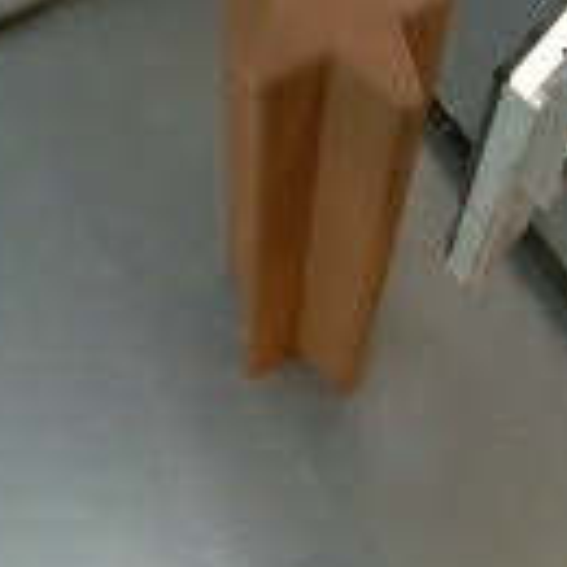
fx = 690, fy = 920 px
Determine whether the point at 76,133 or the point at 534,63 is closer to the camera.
The point at 534,63 is closer to the camera.
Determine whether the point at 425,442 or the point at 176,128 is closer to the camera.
The point at 425,442 is closer to the camera.
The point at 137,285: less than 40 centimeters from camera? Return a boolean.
True
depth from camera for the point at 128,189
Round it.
Around 25 centimeters.
